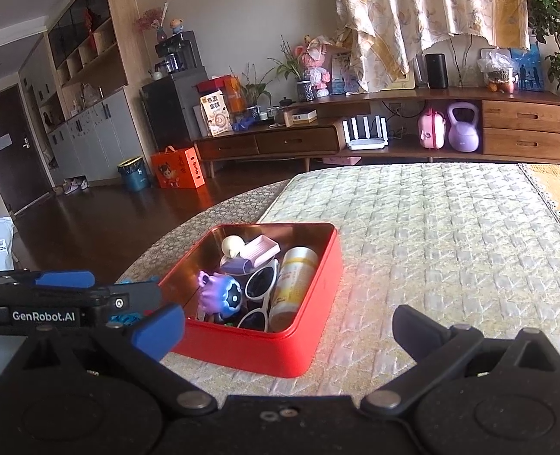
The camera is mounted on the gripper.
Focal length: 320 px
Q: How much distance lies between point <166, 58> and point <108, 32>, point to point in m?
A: Straight line: 0.91 m.
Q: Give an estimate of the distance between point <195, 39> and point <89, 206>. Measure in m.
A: Roughly 1.96 m.
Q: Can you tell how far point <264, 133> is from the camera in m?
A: Somewhere near 2.03 m.
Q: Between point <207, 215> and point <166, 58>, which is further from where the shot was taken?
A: Point <166, 58> is farther.
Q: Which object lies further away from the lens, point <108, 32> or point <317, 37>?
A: Point <108, 32> is farther.
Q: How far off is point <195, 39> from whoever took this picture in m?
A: The depth is 2.27 m.
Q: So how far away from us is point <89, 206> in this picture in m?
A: The camera is 2.93 m from point <89, 206>.
